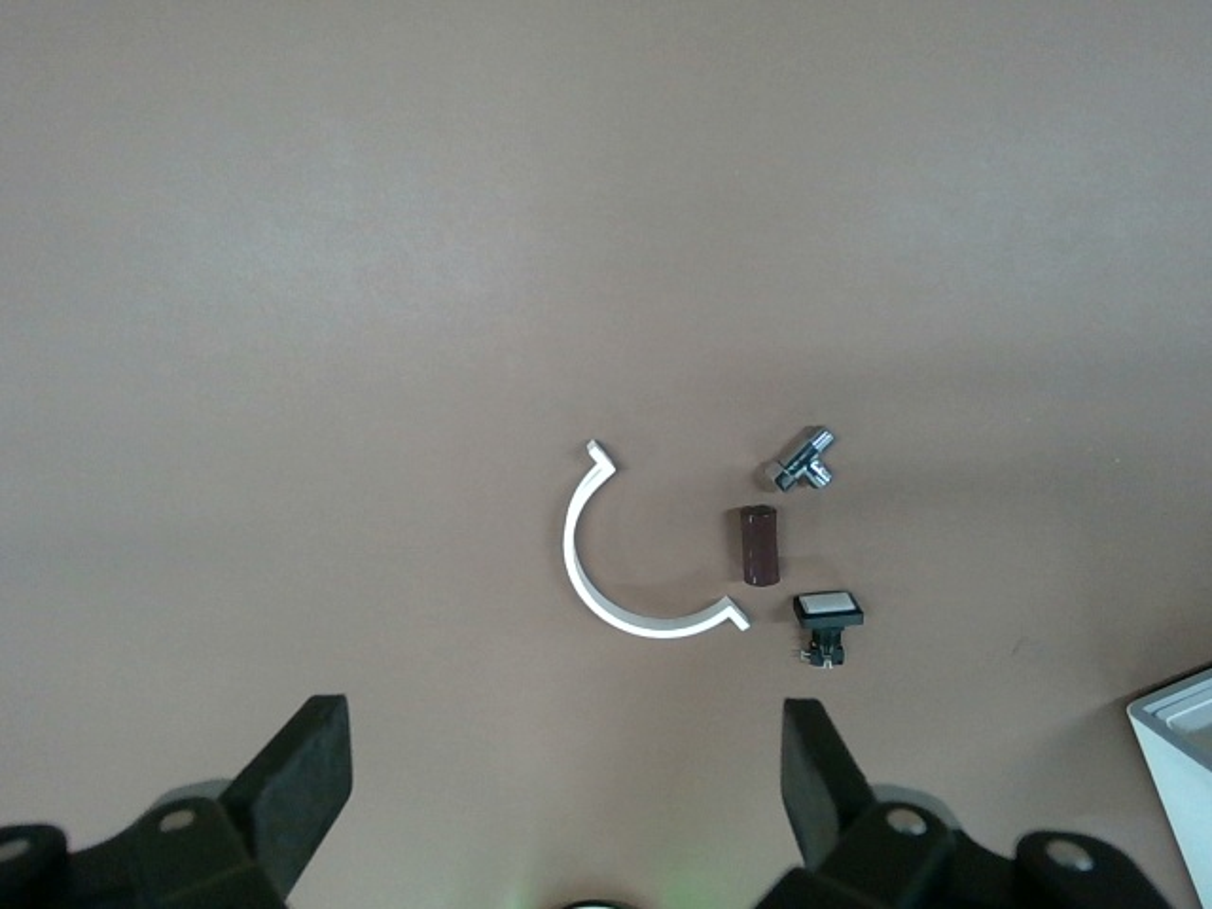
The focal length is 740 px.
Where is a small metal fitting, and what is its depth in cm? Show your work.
Location: (802, 464)
Edge pixels: (781, 489), (829, 446)
Size in pixels = sqrt((829 - 781)**2 + (489 - 446)**2) = 64 px
True size ~ 5.1 cm
Depth = focal length * true size / size in pixels = 740 * 5.1 / 64 = 59.0 cm
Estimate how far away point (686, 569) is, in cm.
61.9
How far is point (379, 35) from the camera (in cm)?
53.3
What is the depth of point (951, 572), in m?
0.621
